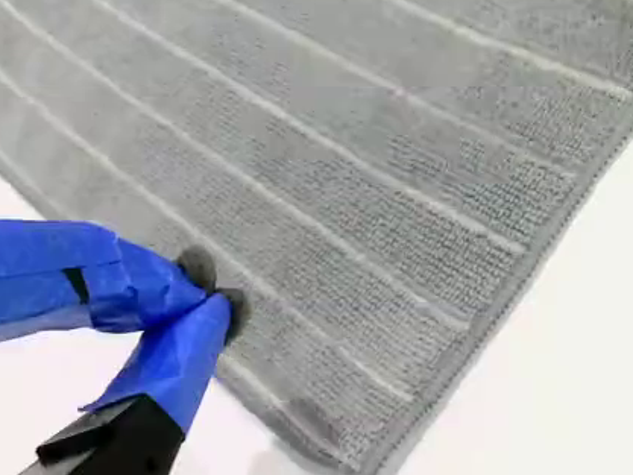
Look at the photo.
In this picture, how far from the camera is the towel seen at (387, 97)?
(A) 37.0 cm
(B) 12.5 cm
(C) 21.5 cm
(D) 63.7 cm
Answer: (C)
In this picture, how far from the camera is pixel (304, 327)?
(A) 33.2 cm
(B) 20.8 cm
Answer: (B)
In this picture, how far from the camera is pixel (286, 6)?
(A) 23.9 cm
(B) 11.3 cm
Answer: (A)
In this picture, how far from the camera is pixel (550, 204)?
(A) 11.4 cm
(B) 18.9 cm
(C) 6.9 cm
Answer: (B)
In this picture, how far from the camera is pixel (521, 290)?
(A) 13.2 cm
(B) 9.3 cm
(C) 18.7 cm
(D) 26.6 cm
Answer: (C)
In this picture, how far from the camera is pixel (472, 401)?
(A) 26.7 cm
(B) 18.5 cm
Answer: (B)
